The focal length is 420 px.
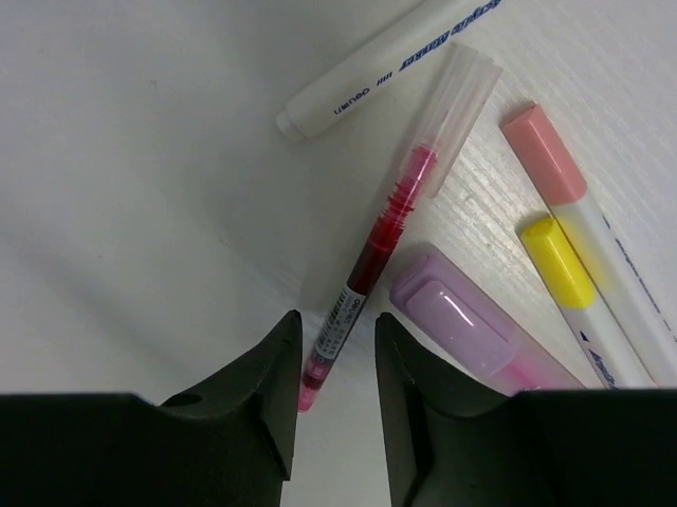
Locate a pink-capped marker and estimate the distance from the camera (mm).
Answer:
(561, 181), 128 mm

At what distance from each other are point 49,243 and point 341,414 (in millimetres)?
133

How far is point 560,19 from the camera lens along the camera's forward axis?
0.118 metres

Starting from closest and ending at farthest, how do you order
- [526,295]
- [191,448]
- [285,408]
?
[191,448] < [285,408] < [526,295]

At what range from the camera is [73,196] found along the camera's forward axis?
150 mm

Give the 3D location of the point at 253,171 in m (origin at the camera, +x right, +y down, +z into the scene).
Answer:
(-0.031, -0.030, 0.141)

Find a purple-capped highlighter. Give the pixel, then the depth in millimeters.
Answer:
(465, 327), 142 millimeters

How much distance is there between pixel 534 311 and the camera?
0.148 meters

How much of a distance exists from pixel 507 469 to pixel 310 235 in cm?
11.4

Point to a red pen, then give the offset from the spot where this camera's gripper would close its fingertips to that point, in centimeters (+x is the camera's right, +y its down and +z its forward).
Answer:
[376, 254], offset (1.3, -2.3, -0.7)

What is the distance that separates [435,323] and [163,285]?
0.103 meters

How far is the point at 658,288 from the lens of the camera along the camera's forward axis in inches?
5.57

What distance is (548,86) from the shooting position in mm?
124

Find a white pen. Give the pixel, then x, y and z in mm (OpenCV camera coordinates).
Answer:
[386, 66], at (12, -58, 125)

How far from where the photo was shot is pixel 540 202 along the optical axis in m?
0.135

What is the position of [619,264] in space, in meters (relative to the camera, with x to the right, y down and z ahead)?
(0.090, 0.002, 0.136)

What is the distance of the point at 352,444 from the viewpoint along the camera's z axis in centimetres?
17.8

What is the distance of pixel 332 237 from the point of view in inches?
5.75

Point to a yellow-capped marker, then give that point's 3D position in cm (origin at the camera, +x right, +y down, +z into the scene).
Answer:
[571,280], at (7.4, 0.7, 13.5)

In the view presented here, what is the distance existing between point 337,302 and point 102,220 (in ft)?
0.302

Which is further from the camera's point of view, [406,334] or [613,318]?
[613,318]

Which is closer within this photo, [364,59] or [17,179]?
[364,59]
